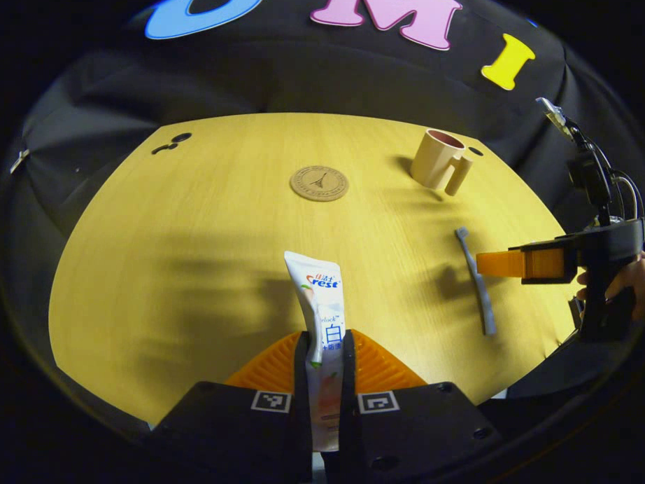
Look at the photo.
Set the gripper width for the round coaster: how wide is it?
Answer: Roughly 9.1 cm
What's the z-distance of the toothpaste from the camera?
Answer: Roughly 12.6 cm
